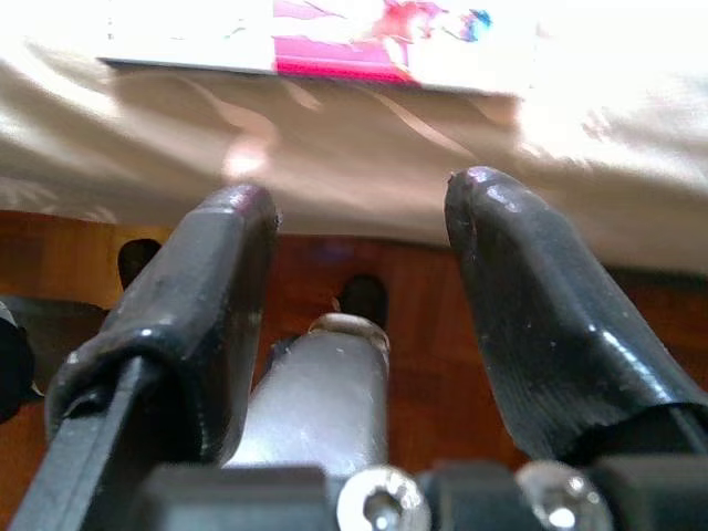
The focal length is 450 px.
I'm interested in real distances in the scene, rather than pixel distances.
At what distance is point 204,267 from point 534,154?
0.20 meters

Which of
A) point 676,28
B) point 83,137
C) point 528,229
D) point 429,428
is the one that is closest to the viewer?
point 528,229

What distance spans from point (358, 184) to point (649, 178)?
0.15m

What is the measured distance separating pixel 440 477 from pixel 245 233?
45mm

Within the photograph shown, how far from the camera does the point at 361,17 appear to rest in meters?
0.21

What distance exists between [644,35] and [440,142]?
0.336 ft

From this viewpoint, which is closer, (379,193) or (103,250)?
(379,193)

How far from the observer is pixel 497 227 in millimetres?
72

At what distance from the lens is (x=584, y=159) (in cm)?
21.7

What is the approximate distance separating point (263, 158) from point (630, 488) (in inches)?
8.77

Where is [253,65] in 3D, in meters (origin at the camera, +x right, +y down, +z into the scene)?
(-0.047, -0.097, 0.216)

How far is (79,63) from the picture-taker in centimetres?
23.0

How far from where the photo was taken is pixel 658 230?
23.8 cm

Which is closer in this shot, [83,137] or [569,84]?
[569,84]

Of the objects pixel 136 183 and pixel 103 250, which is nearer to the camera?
pixel 136 183

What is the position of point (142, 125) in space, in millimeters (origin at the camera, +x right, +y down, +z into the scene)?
(-114, -76, 242)

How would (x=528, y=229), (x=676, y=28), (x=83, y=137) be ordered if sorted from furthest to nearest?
(x=83, y=137) → (x=676, y=28) → (x=528, y=229)

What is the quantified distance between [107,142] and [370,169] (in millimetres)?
152

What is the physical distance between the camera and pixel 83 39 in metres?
0.23

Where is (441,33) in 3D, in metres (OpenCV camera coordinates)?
(0.043, -0.107, 0.204)

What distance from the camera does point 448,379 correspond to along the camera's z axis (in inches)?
26.82

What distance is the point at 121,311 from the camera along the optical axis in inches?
2.36

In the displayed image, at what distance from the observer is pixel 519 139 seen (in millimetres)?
216
